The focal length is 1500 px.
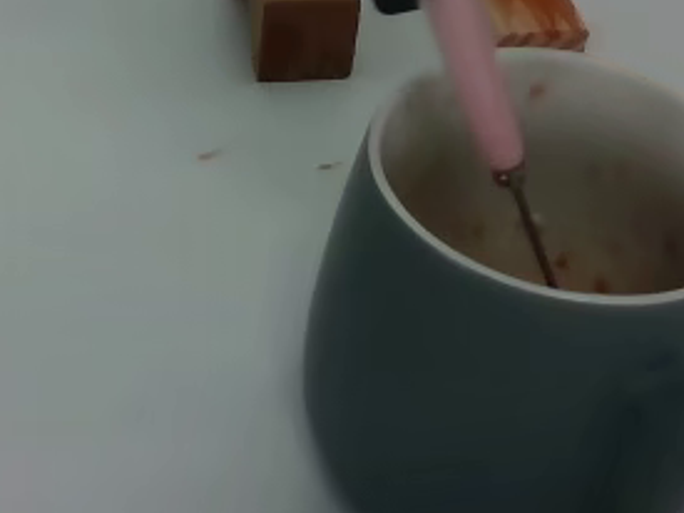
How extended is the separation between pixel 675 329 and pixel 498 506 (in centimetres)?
5.2

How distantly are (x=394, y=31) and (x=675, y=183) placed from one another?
0.169 m

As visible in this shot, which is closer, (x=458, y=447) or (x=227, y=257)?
(x=458, y=447)

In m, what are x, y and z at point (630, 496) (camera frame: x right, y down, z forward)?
(0.057, 0.047, 0.305)

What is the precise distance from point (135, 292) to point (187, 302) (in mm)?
14

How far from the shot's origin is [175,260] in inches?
15.52

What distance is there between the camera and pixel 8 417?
34.9cm

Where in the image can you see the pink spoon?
(468, 80)

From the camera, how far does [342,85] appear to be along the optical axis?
459 mm

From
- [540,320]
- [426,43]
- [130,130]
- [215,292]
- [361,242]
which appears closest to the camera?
[540,320]

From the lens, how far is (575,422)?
291mm

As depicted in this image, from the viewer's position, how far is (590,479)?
30.1 centimetres

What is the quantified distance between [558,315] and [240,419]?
102 mm

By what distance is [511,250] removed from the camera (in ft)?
1.175

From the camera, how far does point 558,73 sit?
1.111 feet

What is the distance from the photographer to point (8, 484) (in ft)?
1.099

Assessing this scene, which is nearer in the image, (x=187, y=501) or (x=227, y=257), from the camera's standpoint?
(x=187, y=501)

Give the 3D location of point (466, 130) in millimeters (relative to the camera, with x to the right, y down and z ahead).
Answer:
(28, -28, 338)
